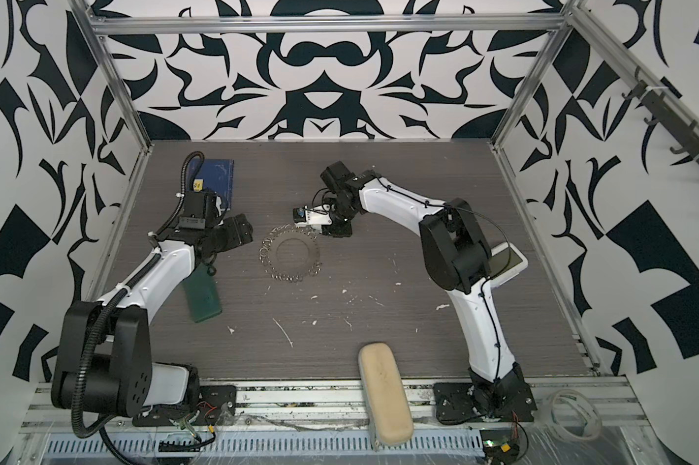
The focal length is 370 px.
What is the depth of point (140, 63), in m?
1.04
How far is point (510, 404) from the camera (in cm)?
69.6
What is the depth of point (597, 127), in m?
0.86
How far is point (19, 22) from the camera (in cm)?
73.9
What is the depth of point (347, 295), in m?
0.91
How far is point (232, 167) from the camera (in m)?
1.15
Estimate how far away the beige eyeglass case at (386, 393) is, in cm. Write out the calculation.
Edges: (366, 397), (407, 389)
Physical size ≈ 8.5 cm
Size in the image = √((407 - 366)² + (397 - 389)²) = 42 px
Distance = focal length × physical size / size in the image = 370 × 8.5 / 42 = 74.9 cm
